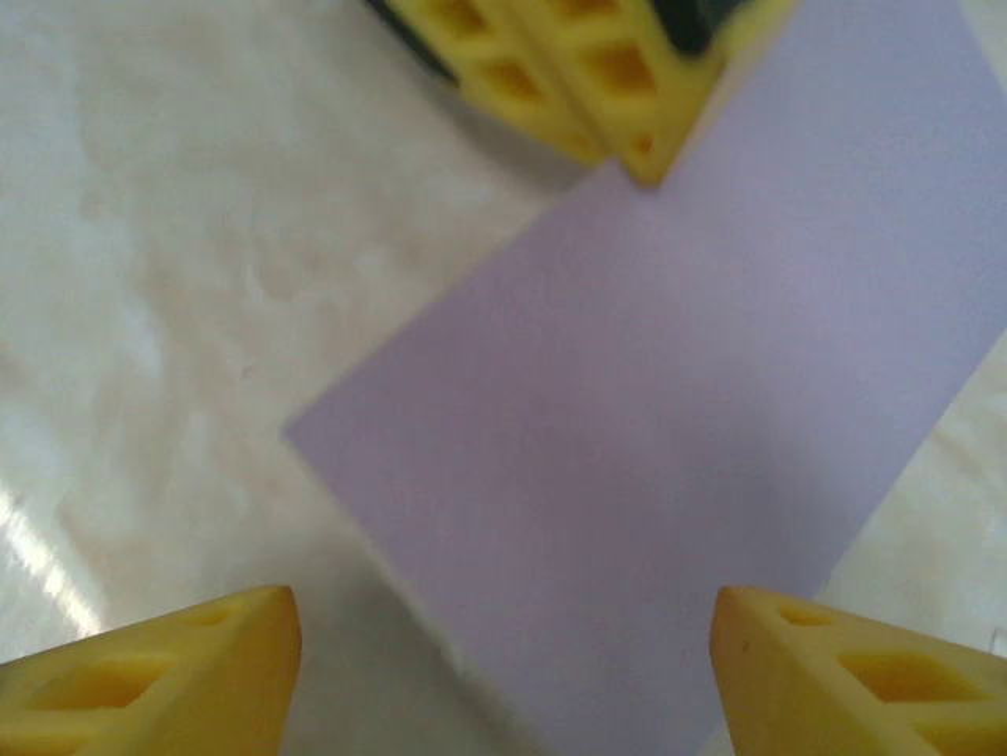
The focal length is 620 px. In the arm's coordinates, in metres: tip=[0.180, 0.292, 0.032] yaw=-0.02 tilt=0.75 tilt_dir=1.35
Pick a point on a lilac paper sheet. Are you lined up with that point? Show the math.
Lilac paper sheet: pixel (666, 405)
Where the gripper would land if lowered straight down: (491, 611)
Offset right in the image ≈ 0.034 m
Offset up in the image ≈ 0.038 m
Image right, in the arm's axes = (cos(yaw), sin(yaw)) = (cos(-0.02), sin(-0.02)) = (1.000, -0.020)
Image up, in the arm's axes = (-sin(yaw), cos(yaw)) = (0.020, 1.000)
Move = offset right · image right + offset up · image up = 0.034 · (1.000, -0.020) + 0.038 · (0.020, 1.000) = (0.035, 0.037) m
New position = tip + move = (0.180, 0.292) + (0.035, 0.037) = (0.215, 0.329) m
Distance to move = √(0.035² + 0.037²) = 0.051 m
Lined up (within 0.02 m)? 0.051 ≥ 0.02, so no
